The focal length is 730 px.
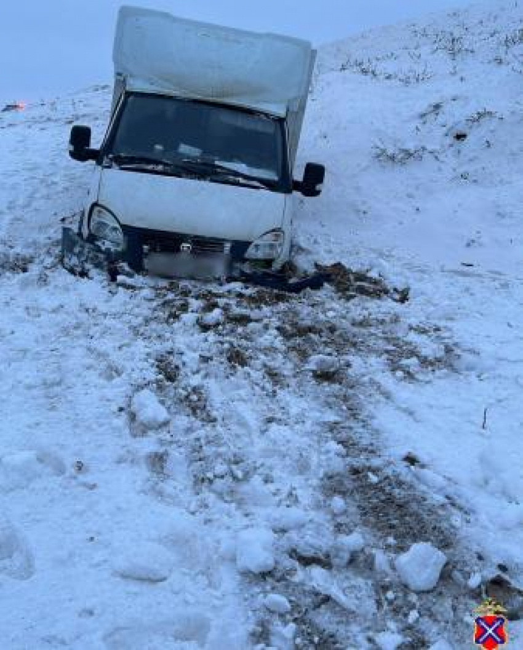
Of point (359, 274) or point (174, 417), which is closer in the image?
point (174, 417)

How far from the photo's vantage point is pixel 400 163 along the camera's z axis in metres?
12.3

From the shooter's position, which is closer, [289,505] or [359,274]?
[289,505]

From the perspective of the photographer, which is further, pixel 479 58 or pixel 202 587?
pixel 479 58

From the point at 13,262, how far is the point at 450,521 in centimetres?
572

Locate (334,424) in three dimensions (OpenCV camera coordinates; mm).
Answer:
(507, 689, 5074)

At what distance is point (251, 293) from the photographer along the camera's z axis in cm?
708

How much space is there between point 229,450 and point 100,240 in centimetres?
343

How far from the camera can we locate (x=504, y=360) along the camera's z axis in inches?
243

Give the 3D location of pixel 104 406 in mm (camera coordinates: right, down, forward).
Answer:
(-1081, 558, 5012)

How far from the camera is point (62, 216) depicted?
977 cm

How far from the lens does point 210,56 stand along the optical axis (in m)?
8.59

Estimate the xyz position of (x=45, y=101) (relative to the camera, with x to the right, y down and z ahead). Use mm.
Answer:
(-5928, -6122, 19984)

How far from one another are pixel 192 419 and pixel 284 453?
0.72 metres

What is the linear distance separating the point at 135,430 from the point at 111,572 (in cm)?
135

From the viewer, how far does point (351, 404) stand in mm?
5363

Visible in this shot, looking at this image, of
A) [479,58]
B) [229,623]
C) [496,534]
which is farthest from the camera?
[479,58]

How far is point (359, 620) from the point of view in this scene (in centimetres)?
338

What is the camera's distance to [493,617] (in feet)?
11.2

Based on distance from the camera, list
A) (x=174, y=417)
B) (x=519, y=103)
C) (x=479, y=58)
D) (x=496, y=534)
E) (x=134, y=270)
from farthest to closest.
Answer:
1. (x=479, y=58)
2. (x=519, y=103)
3. (x=134, y=270)
4. (x=174, y=417)
5. (x=496, y=534)

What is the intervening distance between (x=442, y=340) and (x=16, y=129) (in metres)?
12.1

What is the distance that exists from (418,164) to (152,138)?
19.1ft

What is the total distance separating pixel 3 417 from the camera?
15.6ft
